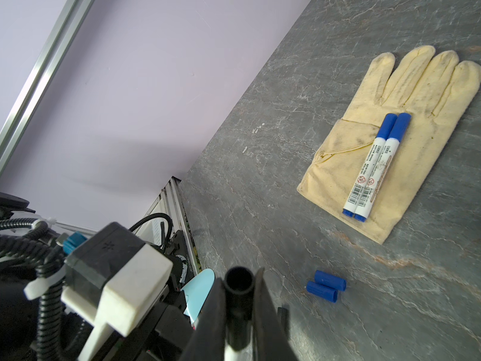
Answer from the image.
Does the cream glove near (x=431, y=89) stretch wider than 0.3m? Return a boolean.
false
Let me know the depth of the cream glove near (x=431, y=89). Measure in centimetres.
Estimated at 24.7cm.
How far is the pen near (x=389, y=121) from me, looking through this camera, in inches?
10.3in.
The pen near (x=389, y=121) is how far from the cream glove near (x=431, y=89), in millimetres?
Just about 54mm.
